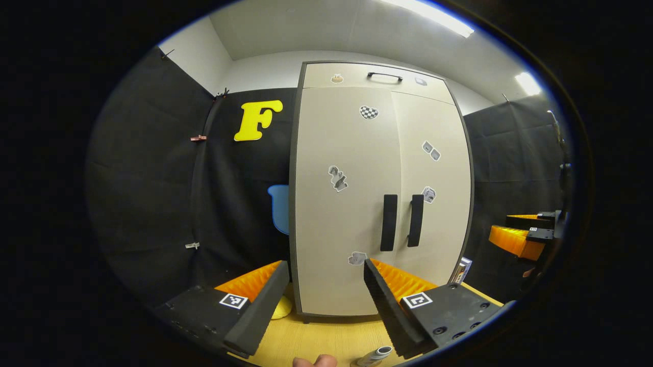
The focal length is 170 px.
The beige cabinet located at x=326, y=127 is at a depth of 385 mm.
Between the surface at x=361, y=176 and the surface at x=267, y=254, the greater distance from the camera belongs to the surface at x=267, y=254.
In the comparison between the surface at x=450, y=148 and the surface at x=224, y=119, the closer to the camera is the surface at x=450, y=148.
